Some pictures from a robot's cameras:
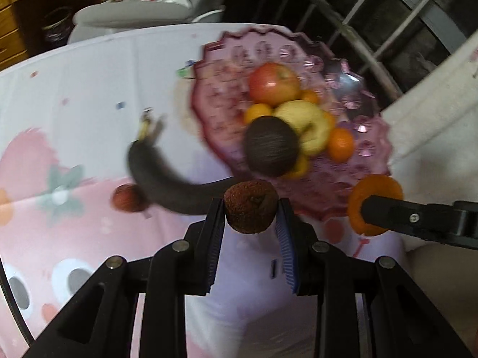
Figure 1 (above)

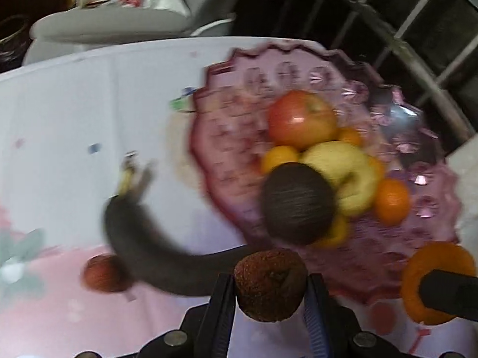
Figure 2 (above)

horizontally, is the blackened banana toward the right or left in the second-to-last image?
left
